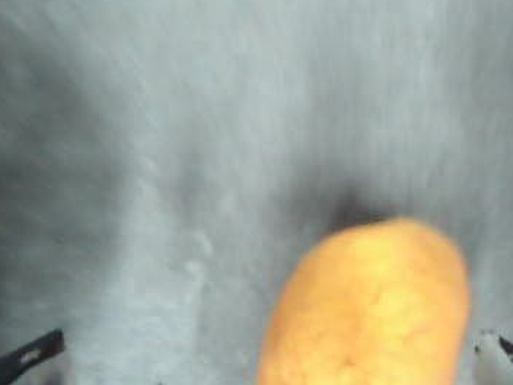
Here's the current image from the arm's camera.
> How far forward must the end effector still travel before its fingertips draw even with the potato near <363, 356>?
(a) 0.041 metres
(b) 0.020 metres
(a) 0.041 metres
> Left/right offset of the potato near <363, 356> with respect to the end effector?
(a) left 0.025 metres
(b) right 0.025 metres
(b) right 0.025 metres
